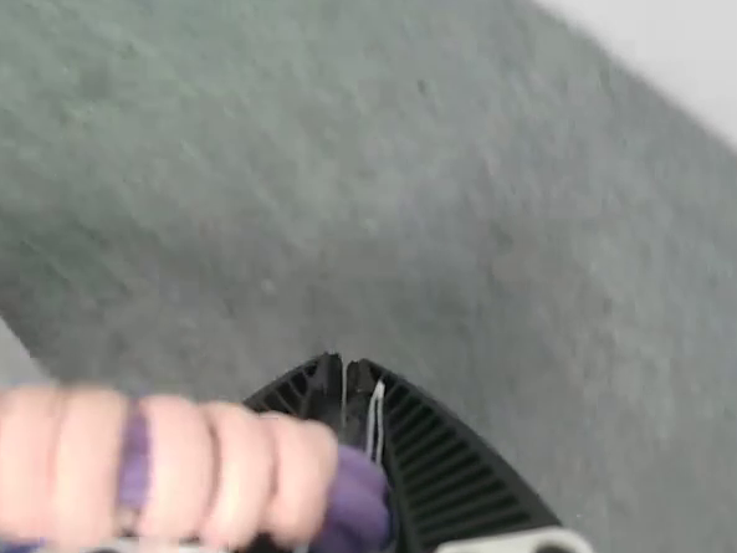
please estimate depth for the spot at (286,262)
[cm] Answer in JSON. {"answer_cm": 27.5}
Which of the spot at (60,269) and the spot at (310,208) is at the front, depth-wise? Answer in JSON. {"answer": "spot at (60,269)"}
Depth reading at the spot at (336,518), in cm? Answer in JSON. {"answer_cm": 8.4}
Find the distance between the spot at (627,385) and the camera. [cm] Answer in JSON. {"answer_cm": 32.6}
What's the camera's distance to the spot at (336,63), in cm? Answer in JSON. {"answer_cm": 29.8}
